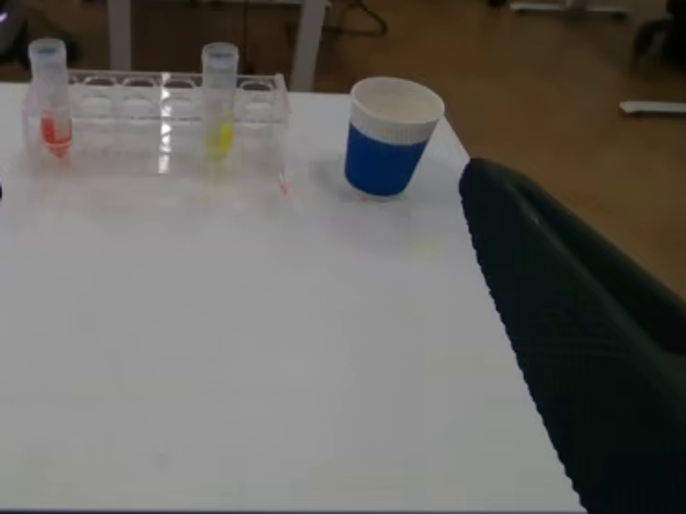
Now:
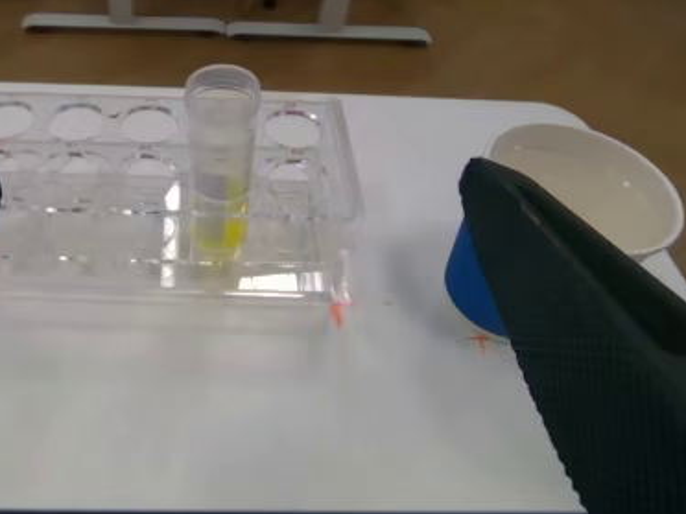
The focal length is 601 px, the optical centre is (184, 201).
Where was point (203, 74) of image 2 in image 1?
[211, 48]
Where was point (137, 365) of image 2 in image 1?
[174, 211]
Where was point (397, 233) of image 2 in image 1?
[320, 157]
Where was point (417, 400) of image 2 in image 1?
[327, 224]
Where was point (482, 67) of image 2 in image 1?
hidden
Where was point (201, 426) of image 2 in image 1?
[211, 234]
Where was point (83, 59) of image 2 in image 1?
hidden
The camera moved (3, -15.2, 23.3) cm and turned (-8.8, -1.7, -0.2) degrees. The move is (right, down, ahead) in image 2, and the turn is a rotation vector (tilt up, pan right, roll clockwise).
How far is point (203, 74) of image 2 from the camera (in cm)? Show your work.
Same point in image 1: (211, 48)
Lens distortion: small
Without the rotation = (211, 48) rotated by (8.8, 1.7, 0.2) degrees = (232, -55)
Shift in y = -55 - 74 = -129 px
Pixels from centre = -55 - 201 = -256 px
Depth = (focal length × move down - pixels from centre × move ahead) / shift = (601 × (-15.2) - (-256) × 23.3) / (-129) = (-9135.2 - (-5964.8)) / (-129) = -3170.4 / (-129) = 24.6 cm
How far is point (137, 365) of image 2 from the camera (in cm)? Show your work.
Same point in image 1: (174, 211)
Lens distortion: small
Without the rotation = (174, 211) rotated by (8.8, 1.7, 0.2) degrees = (192, 118)
Shift in y = 118 - 365 = -247 px
Pixels from centre = 118 - 201 = -83 px
Depth = (focal length × move down - pixels from centre × move ahead) / shift = (601 × (-15.2) - (-83) × 23.3) / (-247) = (-9135.2 - (-1933.9)) / (-247) = -7201.3 / (-247) = 29.2 cm
